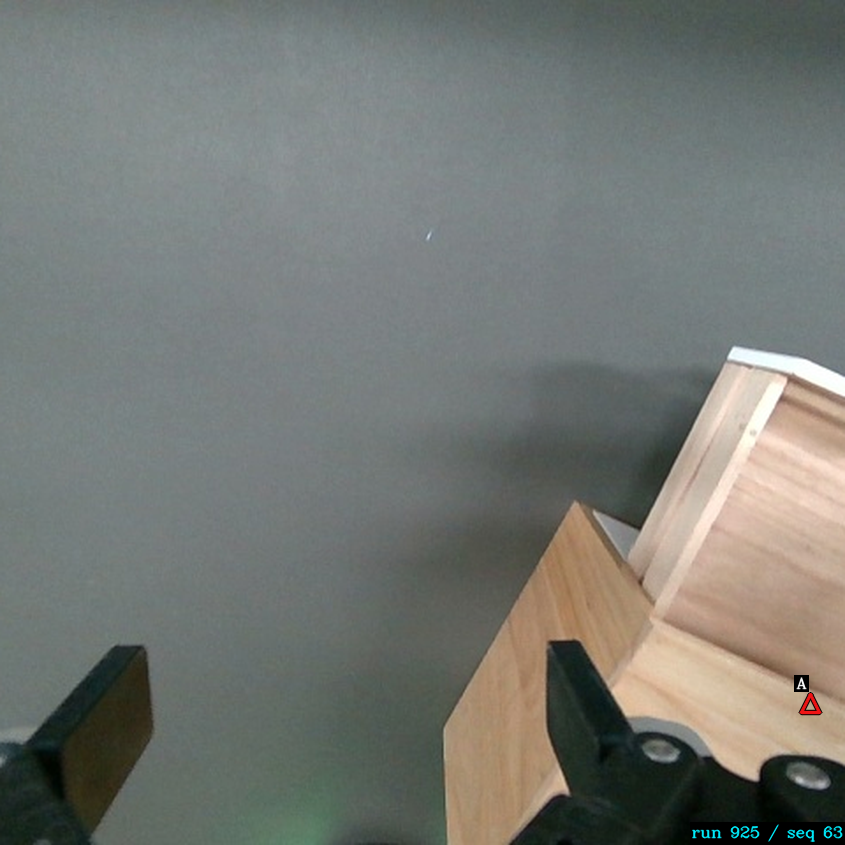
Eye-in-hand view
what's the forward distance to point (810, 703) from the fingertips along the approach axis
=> Looks like 212 mm.
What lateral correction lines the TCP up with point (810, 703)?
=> Roughly 247 mm right.
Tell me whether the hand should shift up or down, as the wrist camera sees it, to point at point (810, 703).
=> Down, in the camera frame.
